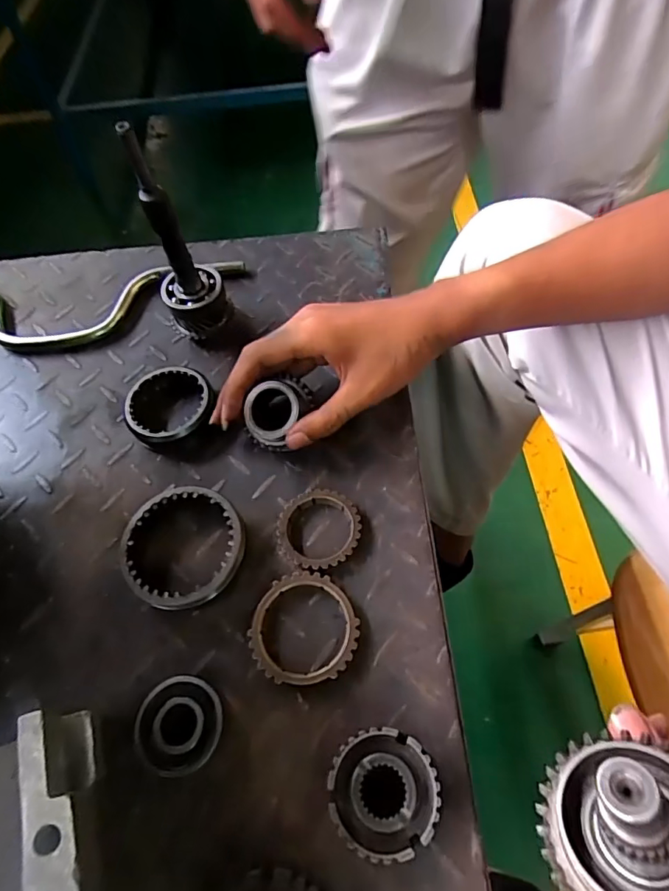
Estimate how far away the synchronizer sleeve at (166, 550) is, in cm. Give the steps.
Opposite edges: (184, 486), (184, 609)
True span ≈ 8.4 cm
Apparent span = 609 − 486 = 123 px
Focal length ≈ 500 px
Depth = focal length × true span ÷ apparent span = 500 × 8.4 ÷ 123 = 34.1 cm
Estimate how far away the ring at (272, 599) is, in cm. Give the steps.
Opposite edges: (303, 570), (303, 686)
True span ≈ 7.2 cm
Apparent span = 686 − 570 = 116 px
Depth = focal length × true span ÷ apparent span = 500 × 7.2 ÷ 116 = 31.0 cm
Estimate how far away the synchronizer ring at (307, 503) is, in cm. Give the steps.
Opposite edges: (276, 528), (362, 528)
True span ≈ 5.9 cm
Apparent span = 362 − 276 = 86 px
Depth = focal length × true span ÷ apparent span = 500 × 5.9 ÷ 86 = 34.3 cm
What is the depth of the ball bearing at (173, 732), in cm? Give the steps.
Opposite edges: (178, 675), (178, 776)
True span ≈ 5.8 cm
Apparent span = 776 − 675 = 101 px
Depth = focal length × true span ÷ apparent span = 500 × 5.8 ÷ 101 = 28.7 cm
